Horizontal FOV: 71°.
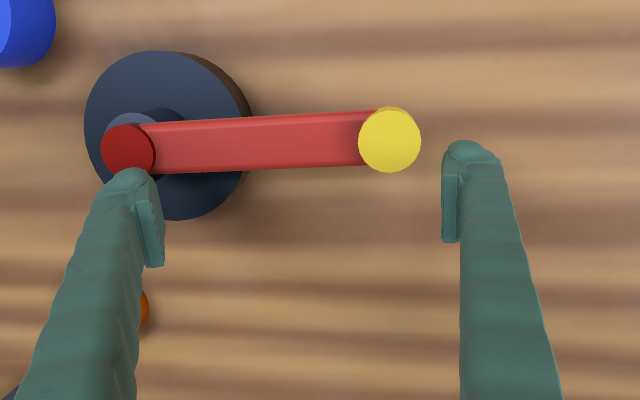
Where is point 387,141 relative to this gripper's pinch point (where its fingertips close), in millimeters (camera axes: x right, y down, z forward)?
(40, -21, -32)

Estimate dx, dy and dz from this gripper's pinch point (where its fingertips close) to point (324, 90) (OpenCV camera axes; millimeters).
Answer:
(12, -60, 32)

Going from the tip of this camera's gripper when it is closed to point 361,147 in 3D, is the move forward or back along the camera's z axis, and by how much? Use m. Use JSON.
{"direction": "back", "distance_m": 0.029}

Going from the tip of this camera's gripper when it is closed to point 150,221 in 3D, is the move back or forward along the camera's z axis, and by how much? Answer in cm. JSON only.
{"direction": "back", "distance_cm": 4.0}

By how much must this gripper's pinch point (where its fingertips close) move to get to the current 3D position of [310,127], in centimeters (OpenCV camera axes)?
(0.5, -3.0, -2.0)

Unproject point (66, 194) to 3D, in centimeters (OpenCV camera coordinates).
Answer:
(-17.3, -0.4, 30.8)

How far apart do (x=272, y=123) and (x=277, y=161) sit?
0.061 ft

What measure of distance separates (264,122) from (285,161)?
0.069ft

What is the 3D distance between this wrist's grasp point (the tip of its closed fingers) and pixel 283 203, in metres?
0.058

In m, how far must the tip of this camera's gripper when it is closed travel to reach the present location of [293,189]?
0.053

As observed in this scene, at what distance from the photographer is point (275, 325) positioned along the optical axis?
31.6cm

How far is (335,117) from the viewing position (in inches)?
8.32

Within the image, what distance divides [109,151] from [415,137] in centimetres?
15.1

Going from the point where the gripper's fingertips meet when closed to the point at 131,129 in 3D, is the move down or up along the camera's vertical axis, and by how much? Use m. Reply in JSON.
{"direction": "up", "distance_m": 0.030}

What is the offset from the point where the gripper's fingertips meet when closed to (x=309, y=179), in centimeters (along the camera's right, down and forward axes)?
(0.3, -0.8, 4.9)

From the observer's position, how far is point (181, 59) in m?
0.250

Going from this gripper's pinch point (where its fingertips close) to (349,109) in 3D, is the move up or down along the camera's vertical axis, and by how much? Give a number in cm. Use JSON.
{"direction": "up", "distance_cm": 4.9}

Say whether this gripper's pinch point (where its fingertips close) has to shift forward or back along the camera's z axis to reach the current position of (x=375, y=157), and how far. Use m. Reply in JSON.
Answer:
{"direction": "back", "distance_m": 0.029}

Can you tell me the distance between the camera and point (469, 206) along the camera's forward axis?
163 mm

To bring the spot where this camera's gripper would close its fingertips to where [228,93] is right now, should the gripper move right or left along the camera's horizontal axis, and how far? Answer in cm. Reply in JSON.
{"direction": "left", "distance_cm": 4.1}
